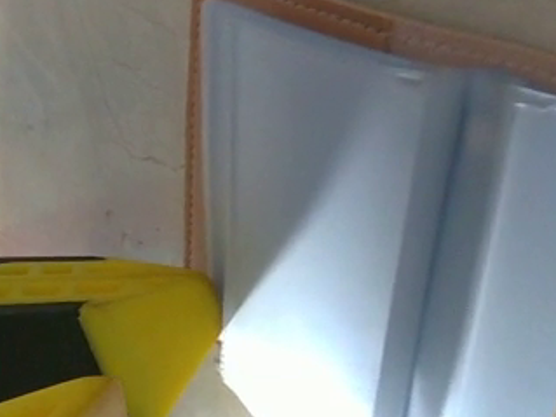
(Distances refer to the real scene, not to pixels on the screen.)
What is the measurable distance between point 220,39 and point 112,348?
74 mm

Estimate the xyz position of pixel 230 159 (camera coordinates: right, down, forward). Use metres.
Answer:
(-0.011, -0.012, 0.169)

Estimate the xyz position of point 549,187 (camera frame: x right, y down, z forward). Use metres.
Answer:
(0.046, -0.004, 0.114)

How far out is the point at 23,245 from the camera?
27.8 cm

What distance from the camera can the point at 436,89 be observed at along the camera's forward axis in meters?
0.124

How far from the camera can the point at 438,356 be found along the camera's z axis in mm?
142

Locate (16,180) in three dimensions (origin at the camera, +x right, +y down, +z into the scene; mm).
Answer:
(-98, -11, 266)

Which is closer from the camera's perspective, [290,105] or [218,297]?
[290,105]

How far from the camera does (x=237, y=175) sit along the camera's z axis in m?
0.169

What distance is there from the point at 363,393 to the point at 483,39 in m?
0.084

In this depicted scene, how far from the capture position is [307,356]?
16.9 centimetres

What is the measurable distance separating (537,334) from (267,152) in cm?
7.1

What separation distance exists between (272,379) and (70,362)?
5.8 cm

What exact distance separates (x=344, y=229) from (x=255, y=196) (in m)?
0.027

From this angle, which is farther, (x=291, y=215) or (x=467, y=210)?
(x=291, y=215)

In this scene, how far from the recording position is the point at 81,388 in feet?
0.294

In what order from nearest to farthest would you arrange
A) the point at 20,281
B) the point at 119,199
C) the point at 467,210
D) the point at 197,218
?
the point at 467,210 → the point at 20,281 → the point at 197,218 → the point at 119,199

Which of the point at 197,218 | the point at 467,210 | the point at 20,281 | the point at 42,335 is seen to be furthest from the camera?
the point at 197,218

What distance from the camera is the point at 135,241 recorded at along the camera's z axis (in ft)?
0.723

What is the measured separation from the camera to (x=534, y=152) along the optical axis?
0.377 ft

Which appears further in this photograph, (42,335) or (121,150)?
(121,150)

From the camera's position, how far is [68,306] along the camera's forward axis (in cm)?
15.1
